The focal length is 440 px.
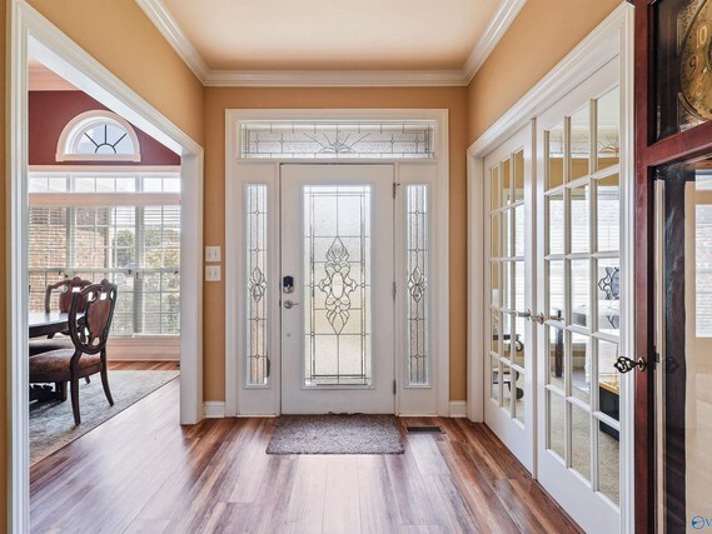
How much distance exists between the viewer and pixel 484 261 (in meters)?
3.38

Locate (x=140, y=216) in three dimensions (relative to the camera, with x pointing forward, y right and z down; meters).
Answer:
(5.52, -2.74, -0.64)

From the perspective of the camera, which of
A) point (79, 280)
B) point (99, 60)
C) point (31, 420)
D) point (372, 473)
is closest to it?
point (99, 60)

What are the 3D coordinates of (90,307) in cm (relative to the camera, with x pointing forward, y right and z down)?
(344, -211, 32)

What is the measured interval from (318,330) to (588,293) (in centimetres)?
209

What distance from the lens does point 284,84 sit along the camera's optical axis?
3471 millimetres

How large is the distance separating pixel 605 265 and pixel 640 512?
91 centimetres

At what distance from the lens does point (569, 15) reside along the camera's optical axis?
6.55 feet

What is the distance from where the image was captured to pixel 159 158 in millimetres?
5271

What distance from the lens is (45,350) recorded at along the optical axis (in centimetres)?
360

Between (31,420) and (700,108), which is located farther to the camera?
(31,420)

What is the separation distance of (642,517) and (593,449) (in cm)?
53

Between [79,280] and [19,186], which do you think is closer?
[19,186]

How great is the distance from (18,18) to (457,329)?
3.15 meters

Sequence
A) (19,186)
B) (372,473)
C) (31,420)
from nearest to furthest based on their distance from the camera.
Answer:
(19,186) → (372,473) → (31,420)

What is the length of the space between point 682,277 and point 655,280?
9 cm

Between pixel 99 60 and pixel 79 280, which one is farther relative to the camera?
pixel 79 280

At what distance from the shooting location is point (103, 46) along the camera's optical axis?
2053 millimetres

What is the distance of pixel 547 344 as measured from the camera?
2.36 metres

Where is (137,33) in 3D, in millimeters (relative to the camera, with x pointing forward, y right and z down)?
(2391, -1208, -1289)

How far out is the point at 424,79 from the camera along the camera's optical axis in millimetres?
3500

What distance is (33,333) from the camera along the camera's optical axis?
3056 millimetres

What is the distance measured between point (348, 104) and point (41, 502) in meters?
3.19
